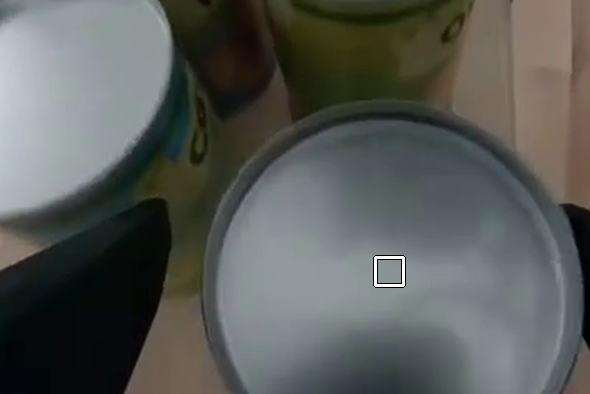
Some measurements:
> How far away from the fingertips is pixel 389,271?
1.7 cm.
